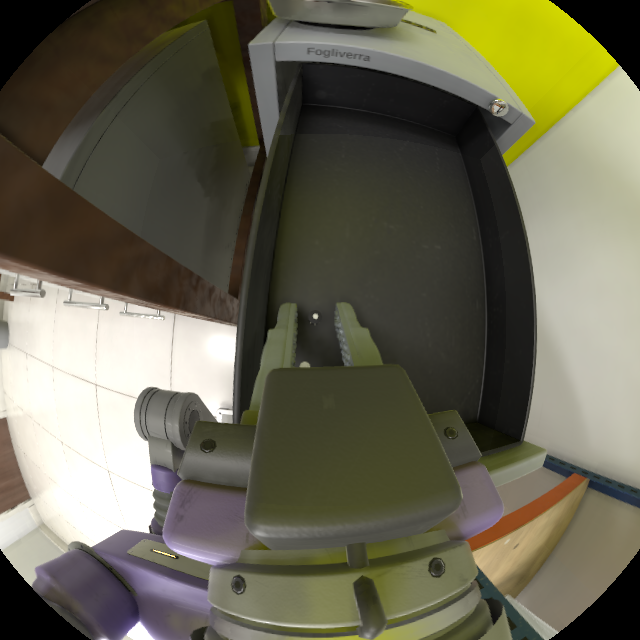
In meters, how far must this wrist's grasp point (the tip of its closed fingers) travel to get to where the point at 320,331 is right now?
0.016

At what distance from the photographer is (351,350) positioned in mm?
113

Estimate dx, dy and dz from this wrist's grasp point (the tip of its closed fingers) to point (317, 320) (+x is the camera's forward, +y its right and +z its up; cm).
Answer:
(0.1, 0.1, -0.5)

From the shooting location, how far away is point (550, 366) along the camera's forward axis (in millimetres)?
407

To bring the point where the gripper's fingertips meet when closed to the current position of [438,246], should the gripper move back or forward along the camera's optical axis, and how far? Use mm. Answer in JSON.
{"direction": "forward", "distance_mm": 22}

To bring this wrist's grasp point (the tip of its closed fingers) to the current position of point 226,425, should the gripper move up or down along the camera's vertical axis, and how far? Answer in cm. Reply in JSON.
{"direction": "down", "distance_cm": 3.4}

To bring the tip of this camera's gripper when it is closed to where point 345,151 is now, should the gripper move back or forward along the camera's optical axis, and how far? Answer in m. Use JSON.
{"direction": "forward", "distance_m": 0.026}

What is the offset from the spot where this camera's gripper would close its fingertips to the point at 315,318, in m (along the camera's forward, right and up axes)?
(-0.005, 0.000, -0.004)

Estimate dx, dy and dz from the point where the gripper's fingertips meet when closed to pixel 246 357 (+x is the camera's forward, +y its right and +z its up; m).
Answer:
(-0.045, -0.037, -0.025)

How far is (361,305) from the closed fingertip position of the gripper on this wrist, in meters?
0.038

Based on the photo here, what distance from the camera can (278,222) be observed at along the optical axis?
0.600ft

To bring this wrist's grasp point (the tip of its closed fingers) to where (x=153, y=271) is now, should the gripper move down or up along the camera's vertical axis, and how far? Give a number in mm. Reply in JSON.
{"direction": "up", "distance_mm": 38}

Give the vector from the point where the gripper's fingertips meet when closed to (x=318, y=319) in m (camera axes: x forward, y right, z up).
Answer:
(0.002, 0.002, -0.004)

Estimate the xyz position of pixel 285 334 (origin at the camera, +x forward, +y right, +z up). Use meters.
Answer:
(0.124, -0.018, -0.008)

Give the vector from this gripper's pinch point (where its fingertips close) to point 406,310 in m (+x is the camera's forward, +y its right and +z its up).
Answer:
(0.015, 0.073, 0.003)

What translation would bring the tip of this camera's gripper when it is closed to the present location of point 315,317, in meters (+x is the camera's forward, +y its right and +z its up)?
(-0.004, 0.000, -0.003)

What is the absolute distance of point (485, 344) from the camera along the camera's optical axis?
18.6 centimetres
